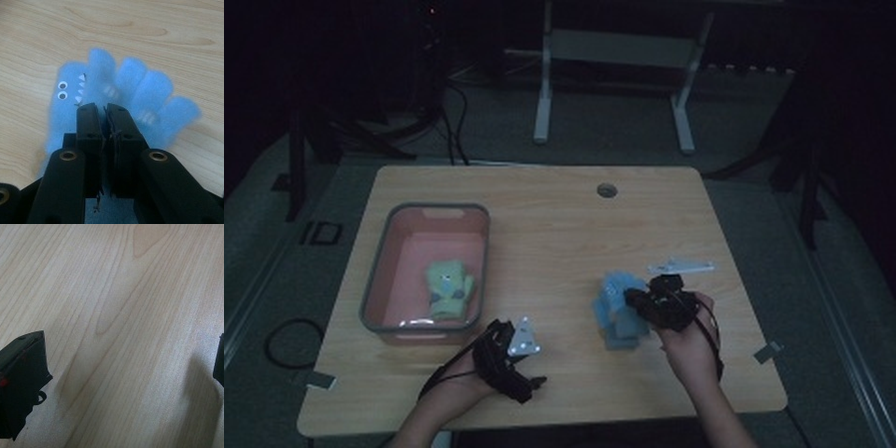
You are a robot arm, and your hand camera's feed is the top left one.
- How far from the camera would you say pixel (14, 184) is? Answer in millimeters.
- Somewhere near 183 millimeters.
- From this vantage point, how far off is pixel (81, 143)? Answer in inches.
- About 3.1 inches.
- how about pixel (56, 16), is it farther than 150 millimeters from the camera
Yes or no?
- yes
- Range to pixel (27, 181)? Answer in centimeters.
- It's 18.4 centimeters away.
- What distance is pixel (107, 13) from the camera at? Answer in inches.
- About 11.1 inches from the camera.
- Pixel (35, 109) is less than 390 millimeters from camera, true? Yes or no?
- yes
